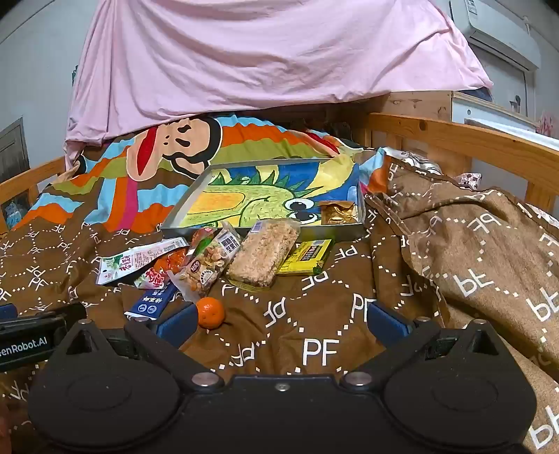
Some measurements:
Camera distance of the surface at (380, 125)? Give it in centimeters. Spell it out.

sixty-six centimetres

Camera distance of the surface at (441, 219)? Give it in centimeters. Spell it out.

twenty-six centimetres

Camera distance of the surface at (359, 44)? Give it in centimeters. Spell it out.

fifty-nine centimetres

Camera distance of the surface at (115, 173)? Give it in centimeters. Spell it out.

sixty centimetres

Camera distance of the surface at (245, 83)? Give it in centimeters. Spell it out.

seventy-one centimetres

